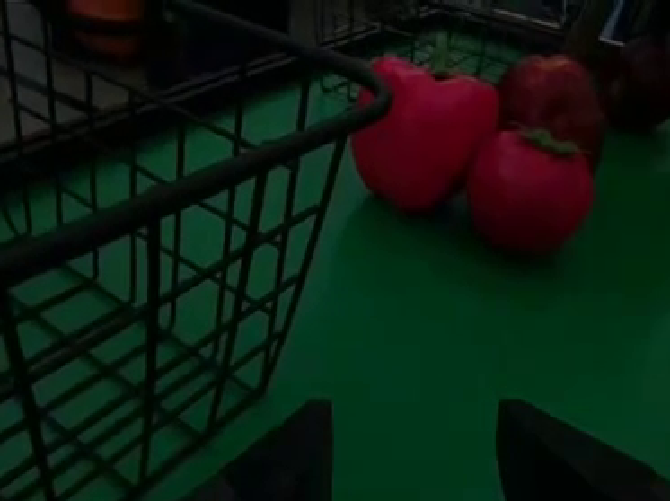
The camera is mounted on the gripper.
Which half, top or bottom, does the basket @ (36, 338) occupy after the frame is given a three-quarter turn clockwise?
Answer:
bottom
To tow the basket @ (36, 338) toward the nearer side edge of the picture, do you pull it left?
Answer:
yes
